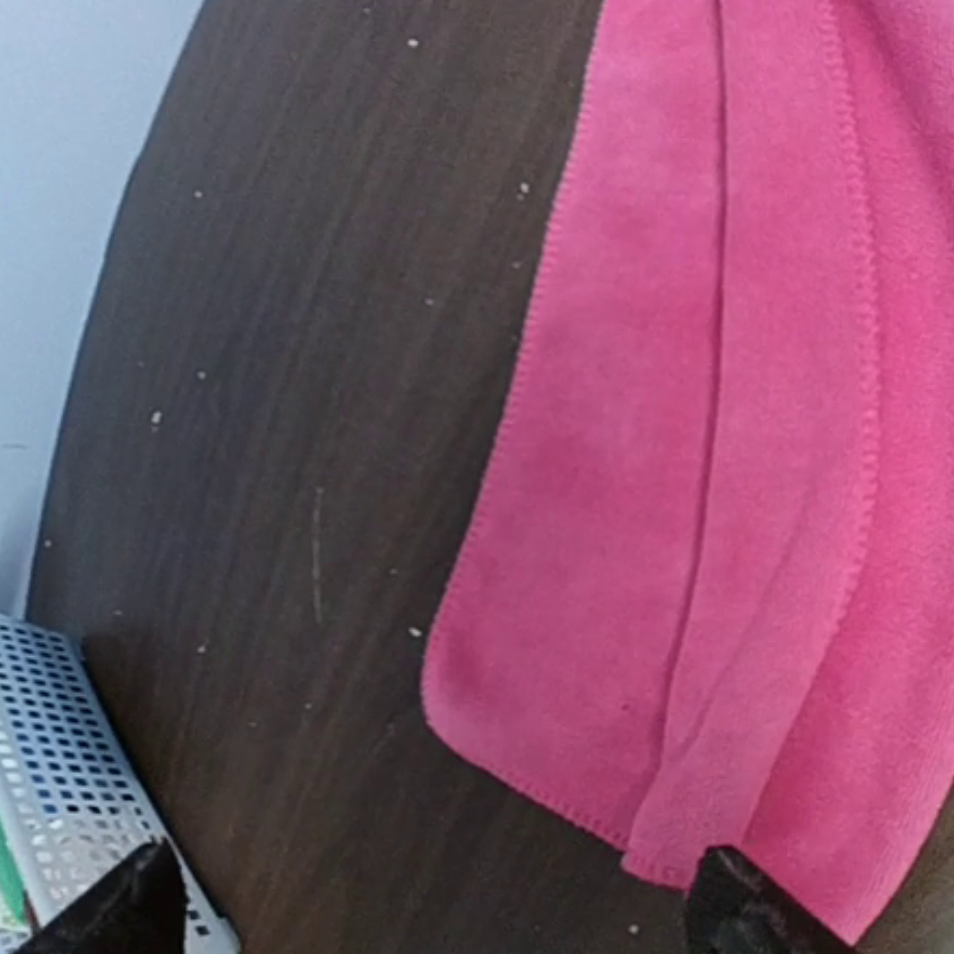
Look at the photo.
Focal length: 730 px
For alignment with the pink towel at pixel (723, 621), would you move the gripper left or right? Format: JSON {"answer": "right"}
